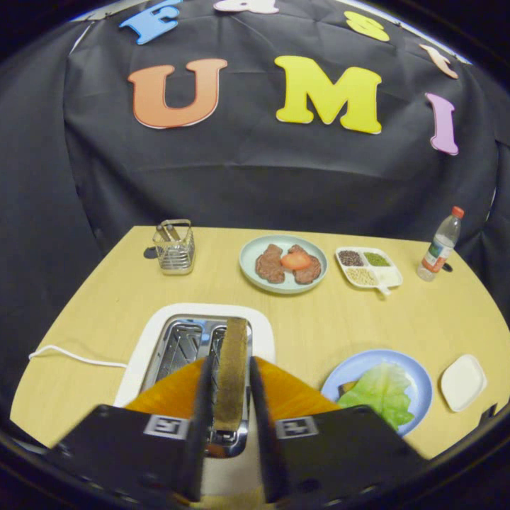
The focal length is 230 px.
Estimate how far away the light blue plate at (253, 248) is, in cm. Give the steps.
Real span: about 21.2 cm
Edges: (239, 264), (328, 264)
Span in the image = 328 - 239 = 89 px
Distance = focal length * real span / span in the image = 230 * 21.2 / 89 = 54.8 cm
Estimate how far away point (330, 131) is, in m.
0.580
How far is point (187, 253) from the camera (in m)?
0.492
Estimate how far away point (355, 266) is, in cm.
51.3
